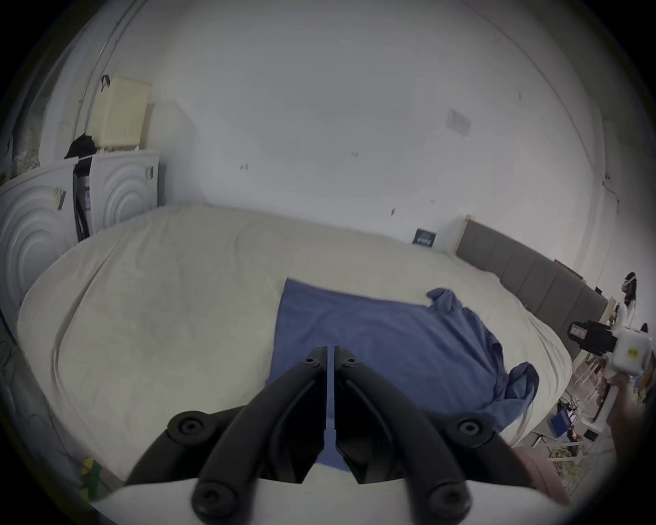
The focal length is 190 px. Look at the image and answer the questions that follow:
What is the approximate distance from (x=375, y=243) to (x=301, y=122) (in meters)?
0.834

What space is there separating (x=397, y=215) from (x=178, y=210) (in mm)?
1383

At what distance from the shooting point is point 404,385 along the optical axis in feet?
0.961

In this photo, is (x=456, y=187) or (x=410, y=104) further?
(x=456, y=187)

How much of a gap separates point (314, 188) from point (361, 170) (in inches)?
12.48

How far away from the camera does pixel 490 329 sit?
1.714 feet

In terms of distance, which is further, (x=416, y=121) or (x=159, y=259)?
(x=416, y=121)

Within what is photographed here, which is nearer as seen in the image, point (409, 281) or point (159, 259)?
point (159, 259)

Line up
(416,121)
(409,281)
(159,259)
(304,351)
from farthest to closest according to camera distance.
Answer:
(416,121), (409,281), (159,259), (304,351)

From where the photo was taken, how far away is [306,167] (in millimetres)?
1064

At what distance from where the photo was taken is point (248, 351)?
294 millimetres

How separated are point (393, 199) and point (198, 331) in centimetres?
128.2

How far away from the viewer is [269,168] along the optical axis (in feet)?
3.393

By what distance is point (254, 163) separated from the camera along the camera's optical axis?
1.003 meters

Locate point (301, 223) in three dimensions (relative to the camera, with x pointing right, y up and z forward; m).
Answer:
(-0.152, 0.225, 1.079)

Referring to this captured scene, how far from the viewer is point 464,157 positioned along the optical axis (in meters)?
1.131

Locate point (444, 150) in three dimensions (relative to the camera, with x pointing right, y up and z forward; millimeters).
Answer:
(847, 820, 1097)

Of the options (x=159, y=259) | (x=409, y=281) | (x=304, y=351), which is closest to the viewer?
(x=304, y=351)

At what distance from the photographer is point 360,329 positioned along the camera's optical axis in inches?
16.20

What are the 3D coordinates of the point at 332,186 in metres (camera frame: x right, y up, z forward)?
(0.026, 0.474, 1.137)

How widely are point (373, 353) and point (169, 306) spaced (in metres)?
0.431

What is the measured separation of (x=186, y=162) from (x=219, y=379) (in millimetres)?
1301

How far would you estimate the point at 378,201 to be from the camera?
1.217m
